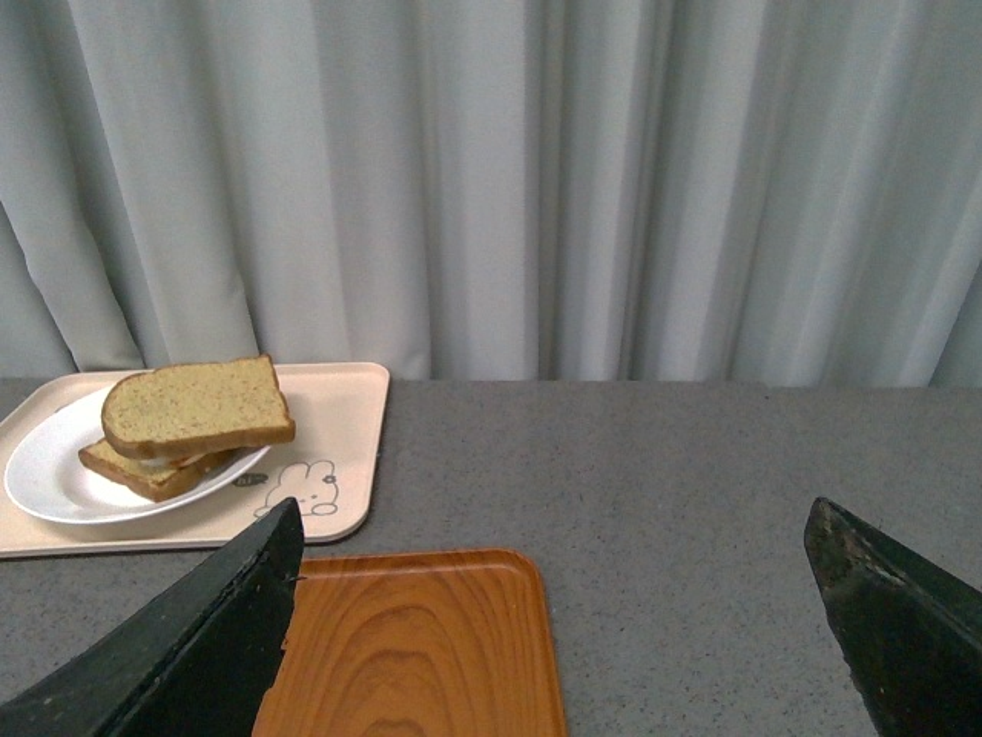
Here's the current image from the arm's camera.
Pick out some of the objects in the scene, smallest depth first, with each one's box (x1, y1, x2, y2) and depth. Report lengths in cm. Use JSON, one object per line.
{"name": "brown wooden cutting board", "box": [253, 550, 566, 737], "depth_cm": 39.7}
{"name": "sandwich", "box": [78, 355, 296, 502], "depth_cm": 48.8}
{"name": "white plate", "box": [5, 387, 269, 525], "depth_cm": 53.6}
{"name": "pink tray", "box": [0, 362, 390, 557], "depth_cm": 64.1}

